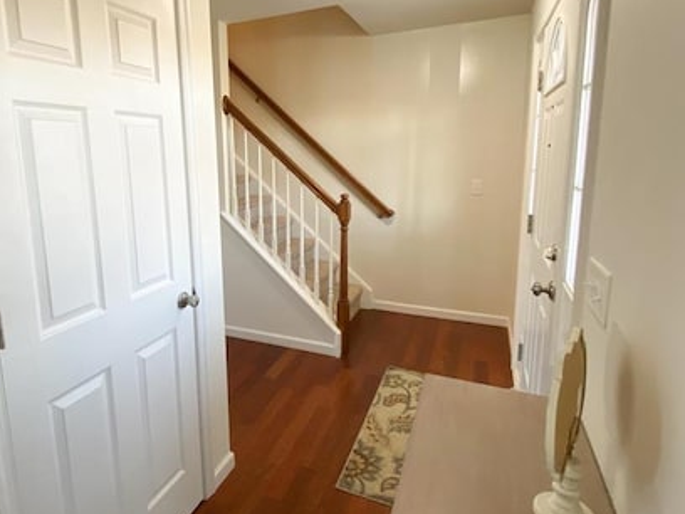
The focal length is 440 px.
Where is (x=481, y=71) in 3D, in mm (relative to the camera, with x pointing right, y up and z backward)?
(996, 1398, -3419)

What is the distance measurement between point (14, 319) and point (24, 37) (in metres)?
0.67

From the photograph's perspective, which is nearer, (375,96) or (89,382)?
(89,382)

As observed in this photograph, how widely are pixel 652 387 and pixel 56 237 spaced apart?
1248 mm

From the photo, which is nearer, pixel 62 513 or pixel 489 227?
pixel 62 513

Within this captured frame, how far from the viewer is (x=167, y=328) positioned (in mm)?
1471

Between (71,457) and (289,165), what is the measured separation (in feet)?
7.35

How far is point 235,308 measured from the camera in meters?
3.26

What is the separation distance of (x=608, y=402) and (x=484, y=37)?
10.0ft

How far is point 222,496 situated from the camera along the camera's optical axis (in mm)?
1856

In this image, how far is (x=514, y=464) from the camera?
1053 mm

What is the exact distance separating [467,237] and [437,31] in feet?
5.30

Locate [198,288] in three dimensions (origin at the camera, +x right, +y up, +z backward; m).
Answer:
(-0.56, -0.12, -1.62)

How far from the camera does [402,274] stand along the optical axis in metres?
3.96

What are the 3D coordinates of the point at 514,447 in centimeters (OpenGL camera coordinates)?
(37, -42, -111)

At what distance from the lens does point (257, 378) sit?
9.13 ft

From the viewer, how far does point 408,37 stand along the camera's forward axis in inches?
137

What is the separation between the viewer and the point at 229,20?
107 inches

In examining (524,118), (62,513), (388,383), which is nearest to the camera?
(62,513)

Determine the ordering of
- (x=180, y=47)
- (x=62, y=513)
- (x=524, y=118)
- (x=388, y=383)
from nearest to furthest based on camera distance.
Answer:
(x=62, y=513), (x=180, y=47), (x=388, y=383), (x=524, y=118)

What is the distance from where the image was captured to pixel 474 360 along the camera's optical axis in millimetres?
3240

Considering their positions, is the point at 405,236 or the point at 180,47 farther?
the point at 405,236

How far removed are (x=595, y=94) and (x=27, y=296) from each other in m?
1.53
